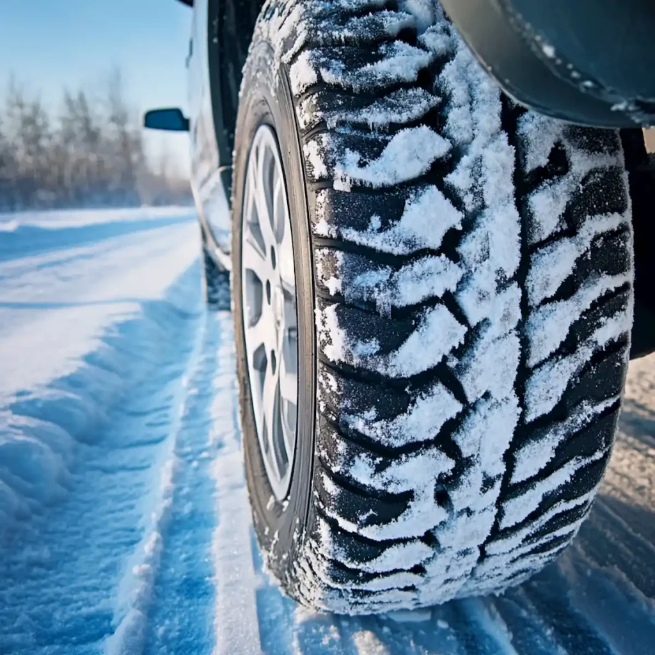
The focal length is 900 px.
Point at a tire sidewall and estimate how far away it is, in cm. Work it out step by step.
Pixel: (283, 119)
Edge pixels: (267, 45), (287, 587)
Apparent size = √((287 − 267)² + (587 − 45)²) = 542 px
Physical size ≈ 57.9 cm
Distance from the camera = focal length × physical size ÷ apparent size = 900 × 57.9 ÷ 542 = 96.1 cm
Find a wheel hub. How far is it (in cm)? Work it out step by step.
Pixel: (270, 308)
Edge pixels: (262, 125), (280, 499)
Apparent size = √((280 − 262)² + (499 − 125)²) = 374 px
Physical size ≈ 46.1 cm
Distance from the camera = focal length × physical size ÷ apparent size = 900 × 46.1 ÷ 374 = 110.9 cm
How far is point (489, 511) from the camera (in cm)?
84.9
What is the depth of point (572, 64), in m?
0.655
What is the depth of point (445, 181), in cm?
80.0
